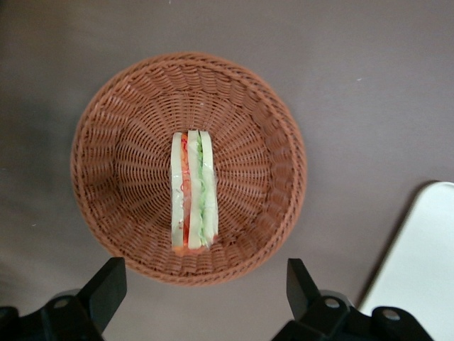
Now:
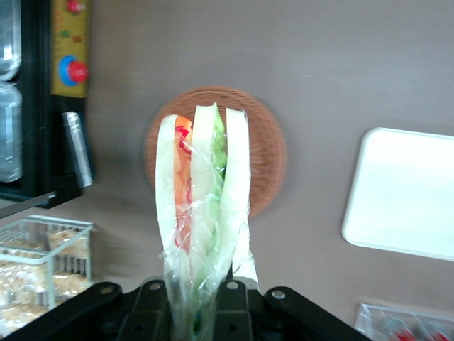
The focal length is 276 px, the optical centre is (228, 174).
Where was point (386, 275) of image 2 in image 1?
out of view
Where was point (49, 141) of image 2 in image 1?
out of view
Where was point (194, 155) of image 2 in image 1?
moved
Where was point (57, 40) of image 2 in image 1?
out of view
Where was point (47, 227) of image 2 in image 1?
out of view
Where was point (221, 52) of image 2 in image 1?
[235, 10]
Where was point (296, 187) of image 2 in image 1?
[302, 242]
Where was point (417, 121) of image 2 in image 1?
out of view
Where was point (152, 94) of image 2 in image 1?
[107, 49]
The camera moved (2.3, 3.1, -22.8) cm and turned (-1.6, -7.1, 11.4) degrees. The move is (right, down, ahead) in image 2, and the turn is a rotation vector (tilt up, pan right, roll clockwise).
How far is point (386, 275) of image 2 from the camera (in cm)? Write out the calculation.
In image 1: out of view, so can't triangulate
Depth ≈ 64.1 cm
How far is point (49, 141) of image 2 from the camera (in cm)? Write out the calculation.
In image 1: out of view, so can't triangulate
Depth ≈ 53.8 cm
